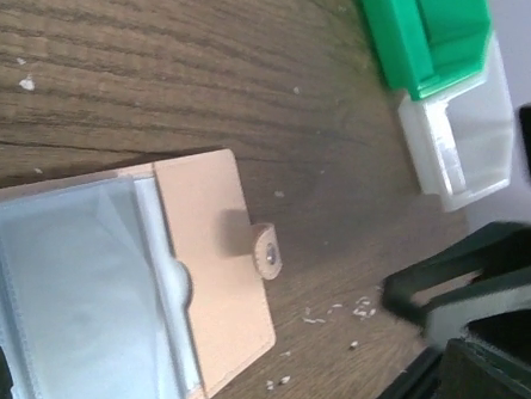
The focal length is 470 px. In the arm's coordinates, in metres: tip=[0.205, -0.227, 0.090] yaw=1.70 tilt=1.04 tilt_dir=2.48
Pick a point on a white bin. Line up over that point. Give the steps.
White bin: at (451, 159)
Where the gripper would land: (39, 353)
Offset right in the image ~ 0.390 m
Offset up in the image ~ 0.149 m
Image right, in the arm's axes = (cos(yaw), sin(yaw)) = (cos(1.70), sin(1.70)) = (-0.129, 0.992)
Image up, in the arm's axes = (-sin(yaw), cos(yaw)) = (-0.992, -0.129)
Move = offset right * image right + offset up * image up = 0.390 * (-0.129, 0.992) + 0.149 * (-0.992, -0.129) = (-0.198, 0.368) m
New position = tip + move = (0.205, -0.227) + (-0.198, 0.368) = (0.007, 0.141) m
Distance to move = sqrt((-0.198)**2 + 0.368**2) = 0.418 m
Lined up already (within 0.02 m)? 0.418 >= 0.02, so no
